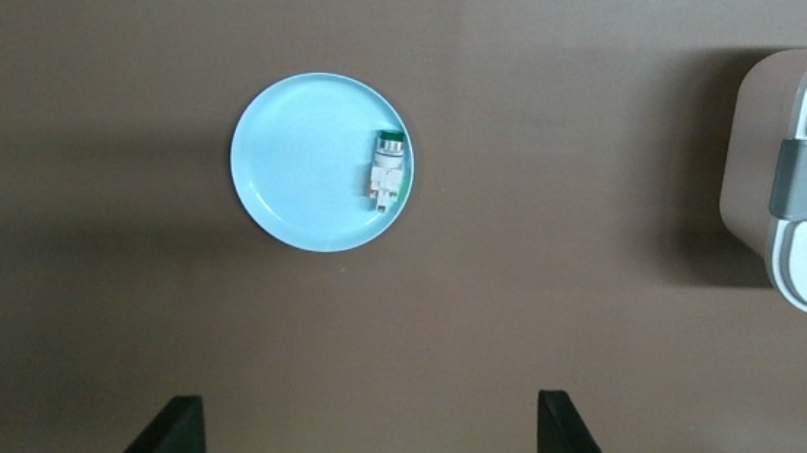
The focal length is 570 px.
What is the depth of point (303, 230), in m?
0.601
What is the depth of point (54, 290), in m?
0.623
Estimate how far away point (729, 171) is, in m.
0.569
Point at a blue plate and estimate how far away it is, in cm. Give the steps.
Location: (303, 146)
Edges: (230, 162), (412, 162)
Span in pixels = 412 - 230 = 182 px
True span ≈ 18.6 cm
Distance = focal length · true span / span in pixels = 570 · 18.6 / 182 = 58.3 cm
